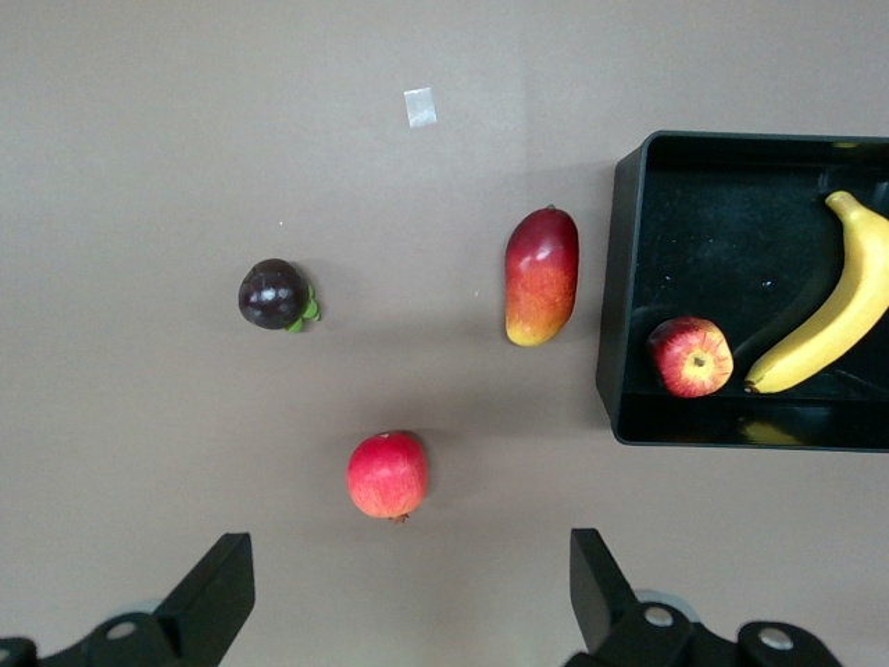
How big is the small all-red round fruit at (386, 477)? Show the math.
Actual size: about 7.9 cm
Endpoints: (379, 517), (396, 431)
Apparent size = sqrt((396 - 379)^2 + (517 - 431)^2) = 88 px
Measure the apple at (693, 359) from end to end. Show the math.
Actual size: about 7.1 cm
Endpoints: (674, 318), (709, 394)
Apparent size = sqrt((709 - 674)^2 + (394 - 318)^2) = 84 px
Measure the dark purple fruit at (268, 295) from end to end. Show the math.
Actual size: about 6.2 cm
Endpoints: (239, 295), (313, 295)
Apparent size = 313 - 239 = 74 px
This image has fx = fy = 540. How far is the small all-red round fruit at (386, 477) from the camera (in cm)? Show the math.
Depth = focal length * actual size / apparent size = 540 * 7.9 / 88 = 48.5 cm
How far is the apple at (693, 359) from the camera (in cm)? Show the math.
Depth = focal length * actual size / apparent size = 540 * 7.1 / 84 = 45.6 cm
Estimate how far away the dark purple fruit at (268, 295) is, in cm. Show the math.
Depth = focal length * actual size / apparent size = 540 * 6.2 / 74 = 45.2 cm
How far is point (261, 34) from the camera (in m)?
0.455
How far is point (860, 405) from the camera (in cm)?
51.3
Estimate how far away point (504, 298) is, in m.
0.504
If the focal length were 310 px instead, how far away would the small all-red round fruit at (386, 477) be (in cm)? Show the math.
Depth = focal length * actual size / apparent size = 310 * 7.9 / 88 = 27.8 cm
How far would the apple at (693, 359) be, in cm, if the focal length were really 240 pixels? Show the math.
Depth = focal length * actual size / apparent size = 240 * 7.1 / 84 = 20.3 cm
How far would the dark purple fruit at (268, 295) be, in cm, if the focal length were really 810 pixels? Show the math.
Depth = focal length * actual size / apparent size = 810 * 6.2 / 74 = 67.9 cm
